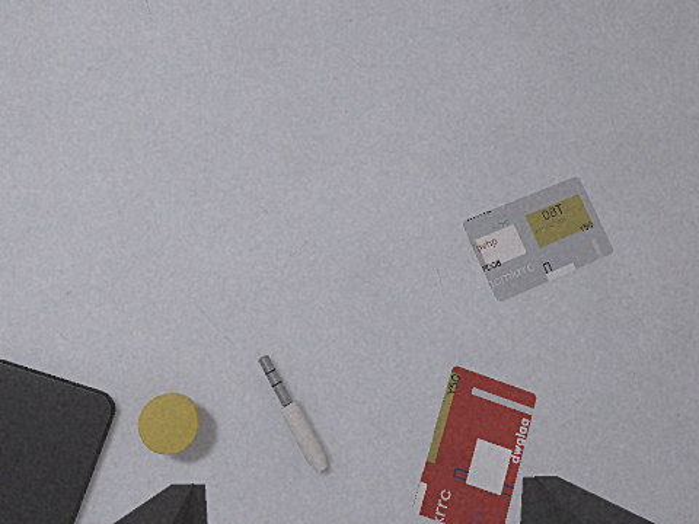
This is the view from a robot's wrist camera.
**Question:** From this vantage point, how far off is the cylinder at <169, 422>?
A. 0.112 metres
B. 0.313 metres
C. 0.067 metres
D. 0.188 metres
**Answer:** B

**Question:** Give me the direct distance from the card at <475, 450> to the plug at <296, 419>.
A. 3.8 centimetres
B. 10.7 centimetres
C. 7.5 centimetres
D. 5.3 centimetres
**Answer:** B

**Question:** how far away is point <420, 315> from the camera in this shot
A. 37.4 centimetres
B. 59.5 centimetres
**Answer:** A

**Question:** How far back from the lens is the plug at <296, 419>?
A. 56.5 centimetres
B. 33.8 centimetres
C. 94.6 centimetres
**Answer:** B

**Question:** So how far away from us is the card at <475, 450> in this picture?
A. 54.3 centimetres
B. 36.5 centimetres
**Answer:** B

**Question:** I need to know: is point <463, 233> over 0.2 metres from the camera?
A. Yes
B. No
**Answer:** A

